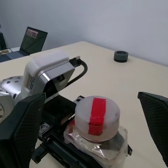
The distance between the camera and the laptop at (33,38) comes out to 106.7 cm.
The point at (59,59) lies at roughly 13.9 cm from the camera.
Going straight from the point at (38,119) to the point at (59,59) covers 7.2 cm.
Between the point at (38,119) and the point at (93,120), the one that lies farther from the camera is the point at (93,120).
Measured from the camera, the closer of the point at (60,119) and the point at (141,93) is the point at (141,93).
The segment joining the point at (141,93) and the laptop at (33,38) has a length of 112.4 cm.
